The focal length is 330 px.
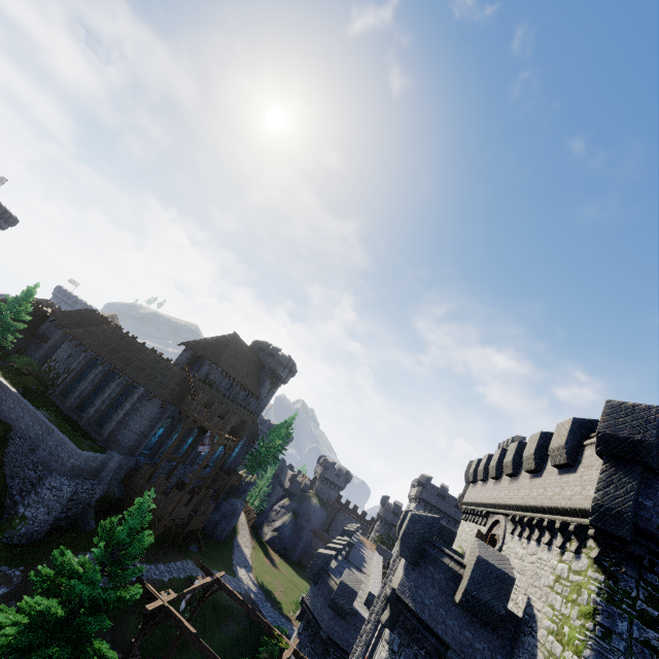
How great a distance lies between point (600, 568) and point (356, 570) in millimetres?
30537

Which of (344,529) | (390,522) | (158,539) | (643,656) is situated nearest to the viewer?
(643,656)

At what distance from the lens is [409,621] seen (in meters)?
13.2

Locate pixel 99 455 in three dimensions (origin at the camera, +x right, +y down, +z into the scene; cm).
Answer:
(-1932, 1059, 2766)

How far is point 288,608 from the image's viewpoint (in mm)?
41688

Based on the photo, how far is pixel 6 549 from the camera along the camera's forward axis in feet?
71.5

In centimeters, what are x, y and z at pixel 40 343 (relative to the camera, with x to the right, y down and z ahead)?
(-3624, 174, 4134)

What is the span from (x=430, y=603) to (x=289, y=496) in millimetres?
60142

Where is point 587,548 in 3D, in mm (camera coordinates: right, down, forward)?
(7798, 6615, 9961)

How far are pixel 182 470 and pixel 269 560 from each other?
24.7m

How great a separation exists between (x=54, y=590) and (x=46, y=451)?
56.2 ft

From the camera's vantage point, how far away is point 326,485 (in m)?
68.1

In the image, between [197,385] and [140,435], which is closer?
[140,435]

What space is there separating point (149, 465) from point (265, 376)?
25.1 m

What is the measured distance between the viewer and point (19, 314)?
3522 centimetres

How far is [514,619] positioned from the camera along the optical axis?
11562mm

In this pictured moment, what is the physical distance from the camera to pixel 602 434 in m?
10.2

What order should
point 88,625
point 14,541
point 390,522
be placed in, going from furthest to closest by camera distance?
point 390,522 → point 14,541 → point 88,625

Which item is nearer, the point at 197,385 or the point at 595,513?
the point at 595,513

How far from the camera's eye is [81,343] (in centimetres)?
3588

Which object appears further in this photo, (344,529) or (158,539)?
(344,529)

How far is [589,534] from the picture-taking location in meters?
9.76

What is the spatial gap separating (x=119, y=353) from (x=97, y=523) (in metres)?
16.0
